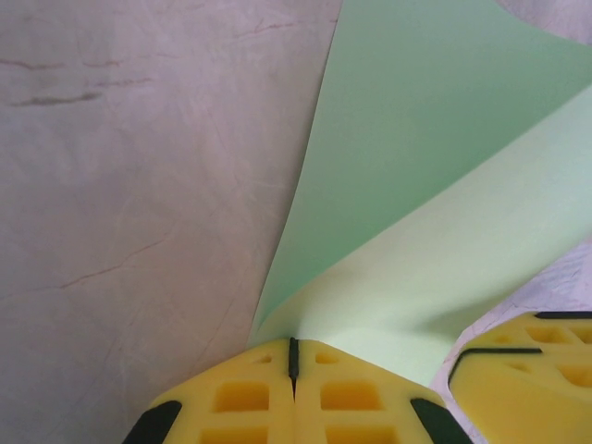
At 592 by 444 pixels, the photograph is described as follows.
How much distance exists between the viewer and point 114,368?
0.07m

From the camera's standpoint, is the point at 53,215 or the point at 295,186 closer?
the point at 53,215

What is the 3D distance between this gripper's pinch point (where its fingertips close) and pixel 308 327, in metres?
0.009

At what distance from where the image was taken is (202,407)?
0.200 ft

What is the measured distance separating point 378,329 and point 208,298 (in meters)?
0.06

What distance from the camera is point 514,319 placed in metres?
0.12

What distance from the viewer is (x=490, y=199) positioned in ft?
0.42

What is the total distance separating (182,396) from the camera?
0.209 feet

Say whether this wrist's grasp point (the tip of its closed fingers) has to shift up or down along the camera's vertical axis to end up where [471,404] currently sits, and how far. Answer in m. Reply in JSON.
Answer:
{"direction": "down", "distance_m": 0.018}

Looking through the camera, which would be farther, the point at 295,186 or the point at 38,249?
the point at 295,186

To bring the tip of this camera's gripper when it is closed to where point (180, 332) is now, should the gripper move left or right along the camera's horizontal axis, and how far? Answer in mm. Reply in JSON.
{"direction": "left", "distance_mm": 23}

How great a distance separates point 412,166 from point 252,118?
1.89 inches

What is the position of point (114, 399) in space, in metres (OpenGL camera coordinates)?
(-0.034, -0.034, -0.069)

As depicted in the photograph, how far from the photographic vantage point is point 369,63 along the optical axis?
0.08m

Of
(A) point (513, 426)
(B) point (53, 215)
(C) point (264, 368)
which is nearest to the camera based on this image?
(B) point (53, 215)

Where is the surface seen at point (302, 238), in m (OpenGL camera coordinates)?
(0.003, -0.003, -0.082)

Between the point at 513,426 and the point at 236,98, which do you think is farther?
the point at 513,426

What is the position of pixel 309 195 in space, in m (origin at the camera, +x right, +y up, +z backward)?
(0.004, 0.006, -0.080)

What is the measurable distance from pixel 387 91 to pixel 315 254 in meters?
0.04

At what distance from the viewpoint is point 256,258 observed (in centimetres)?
7.8

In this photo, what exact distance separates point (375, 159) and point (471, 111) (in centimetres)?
3.9

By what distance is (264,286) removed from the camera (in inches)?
3.22

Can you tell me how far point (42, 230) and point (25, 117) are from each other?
16 millimetres

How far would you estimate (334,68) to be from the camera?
0.242ft

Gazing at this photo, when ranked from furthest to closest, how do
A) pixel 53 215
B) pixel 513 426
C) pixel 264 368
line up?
pixel 513 426
pixel 264 368
pixel 53 215

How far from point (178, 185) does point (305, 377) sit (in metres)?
0.04

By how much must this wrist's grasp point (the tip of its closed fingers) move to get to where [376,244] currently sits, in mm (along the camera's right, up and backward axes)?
(22, 29, -4)
